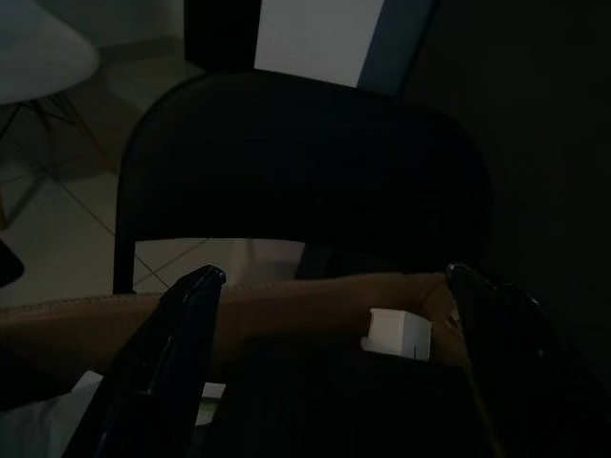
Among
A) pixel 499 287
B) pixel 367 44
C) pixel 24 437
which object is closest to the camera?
pixel 499 287

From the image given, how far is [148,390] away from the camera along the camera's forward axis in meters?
0.066

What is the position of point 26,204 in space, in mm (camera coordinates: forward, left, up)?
(1068, 763, 68)

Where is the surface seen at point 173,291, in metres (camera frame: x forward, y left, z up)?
(0.092, 0.031, -0.015)

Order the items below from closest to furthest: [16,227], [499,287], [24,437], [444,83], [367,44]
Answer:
1. [499,287]
2. [24,437]
3. [367,44]
4. [444,83]
5. [16,227]

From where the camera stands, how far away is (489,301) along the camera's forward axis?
8.9cm

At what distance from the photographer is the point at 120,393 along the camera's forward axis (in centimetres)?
6.6

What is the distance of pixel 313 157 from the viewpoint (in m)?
0.417

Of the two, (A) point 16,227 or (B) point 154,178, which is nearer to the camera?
(B) point 154,178

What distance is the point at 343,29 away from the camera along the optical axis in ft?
1.310

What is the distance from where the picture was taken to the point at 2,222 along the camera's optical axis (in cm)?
99.8

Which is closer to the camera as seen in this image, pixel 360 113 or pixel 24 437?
pixel 24 437

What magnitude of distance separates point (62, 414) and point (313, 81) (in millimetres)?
390

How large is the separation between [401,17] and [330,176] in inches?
7.31

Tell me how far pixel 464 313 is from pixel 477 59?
0.446 m

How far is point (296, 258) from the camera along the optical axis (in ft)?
2.075

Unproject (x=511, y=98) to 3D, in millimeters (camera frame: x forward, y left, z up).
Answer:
(447, -237, 151)

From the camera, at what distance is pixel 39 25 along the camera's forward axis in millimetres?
999

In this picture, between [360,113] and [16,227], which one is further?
[16,227]

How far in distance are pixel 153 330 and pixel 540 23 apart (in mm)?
483

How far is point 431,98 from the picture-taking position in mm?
506

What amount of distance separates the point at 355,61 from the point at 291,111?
8.7cm

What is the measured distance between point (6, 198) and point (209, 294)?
1.253 m
